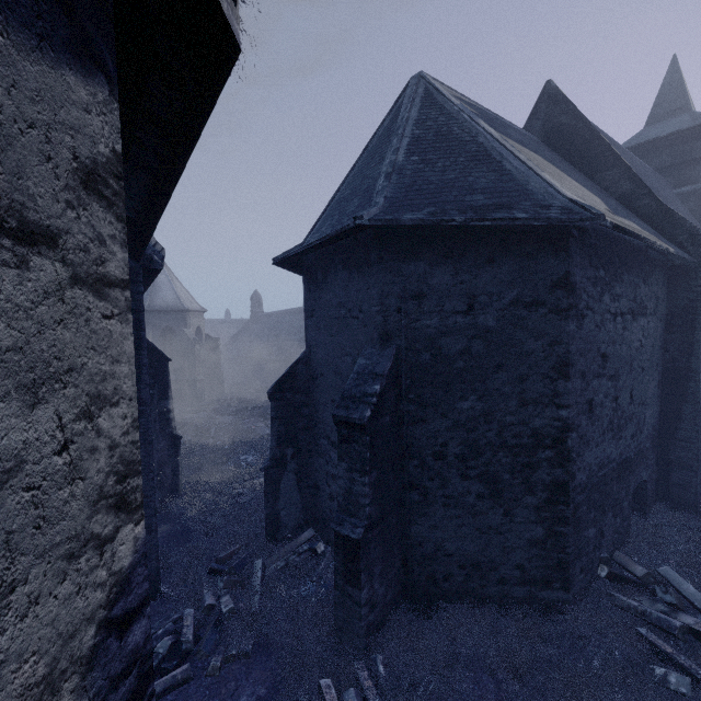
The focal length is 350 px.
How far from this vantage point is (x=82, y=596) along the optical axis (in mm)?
1506

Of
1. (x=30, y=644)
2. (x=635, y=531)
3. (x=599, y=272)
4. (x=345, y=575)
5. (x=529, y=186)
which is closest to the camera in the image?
(x=30, y=644)

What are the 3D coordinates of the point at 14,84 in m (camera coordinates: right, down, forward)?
(-1.23, -0.97, 1.28)

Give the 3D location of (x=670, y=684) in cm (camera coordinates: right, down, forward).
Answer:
(441, 459, 483)

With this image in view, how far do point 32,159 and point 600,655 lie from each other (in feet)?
28.0

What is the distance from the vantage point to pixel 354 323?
23.2 feet

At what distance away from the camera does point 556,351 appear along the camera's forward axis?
614 centimetres

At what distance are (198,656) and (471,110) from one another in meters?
12.2

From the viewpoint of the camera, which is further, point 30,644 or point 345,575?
point 345,575

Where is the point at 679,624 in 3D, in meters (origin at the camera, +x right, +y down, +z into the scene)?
(5.22, 4.35, 5.56)

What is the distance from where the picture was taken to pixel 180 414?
24297 millimetres

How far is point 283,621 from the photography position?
6.33 m

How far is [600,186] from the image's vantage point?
1073cm

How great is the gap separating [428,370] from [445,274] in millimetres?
1751

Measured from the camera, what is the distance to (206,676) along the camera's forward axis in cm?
563

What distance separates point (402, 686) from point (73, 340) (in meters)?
6.43

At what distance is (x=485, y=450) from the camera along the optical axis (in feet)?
20.8

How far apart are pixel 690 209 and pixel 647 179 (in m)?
4.61

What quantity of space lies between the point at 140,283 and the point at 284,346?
3186 cm

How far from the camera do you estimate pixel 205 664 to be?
585 centimetres

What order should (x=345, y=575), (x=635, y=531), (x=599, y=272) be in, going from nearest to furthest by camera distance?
(x=345, y=575) → (x=599, y=272) → (x=635, y=531)

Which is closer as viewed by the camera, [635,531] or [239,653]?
[239,653]

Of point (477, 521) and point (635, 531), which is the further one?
point (635, 531)
